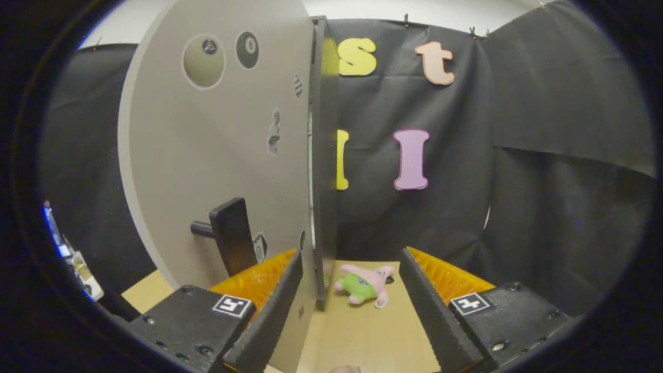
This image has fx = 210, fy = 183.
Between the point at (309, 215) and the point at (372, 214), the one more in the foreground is the point at (309, 215).
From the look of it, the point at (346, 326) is fifty-two centimetres from the camera.
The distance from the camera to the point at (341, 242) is one hundred four centimetres.
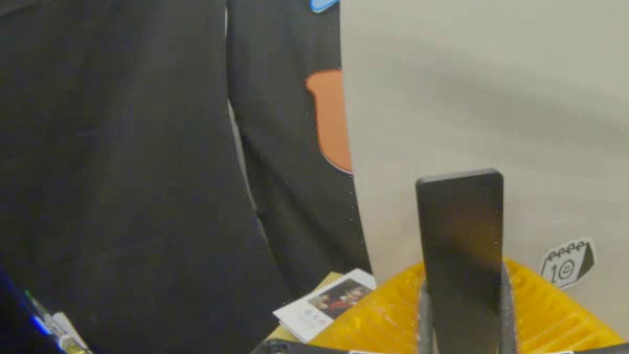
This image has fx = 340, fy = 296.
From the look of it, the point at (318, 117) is eighty-nine centimetres from the camera.
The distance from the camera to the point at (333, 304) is sixty-eight centimetres.
